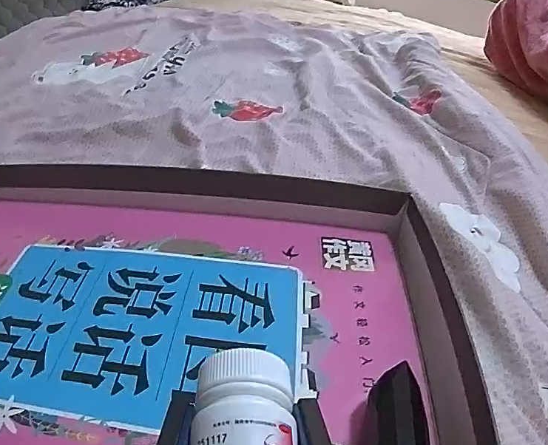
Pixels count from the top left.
Between the spot at x=174, y=239 and the spot at x=77, y=355, the more distant from the lens is the spot at x=174, y=239.
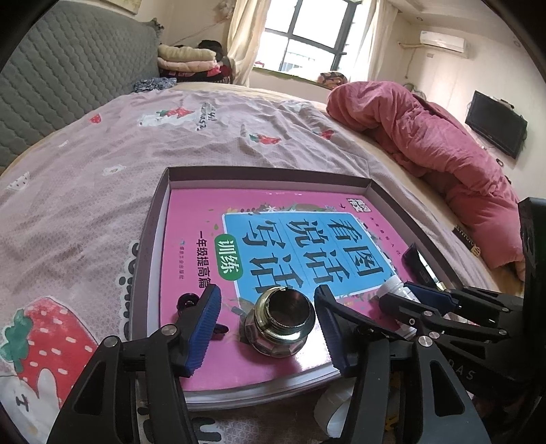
Between the spot at x=305, y=232 and the spot at x=349, y=153, the more distant from the lens is the spot at x=349, y=153.
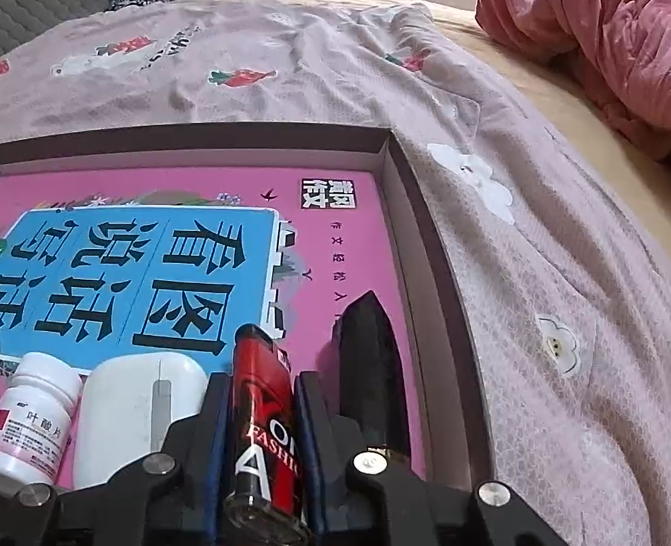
Between the spot at x=536, y=26 and the spot at x=527, y=290, the more distant from the lens is the spot at x=536, y=26.
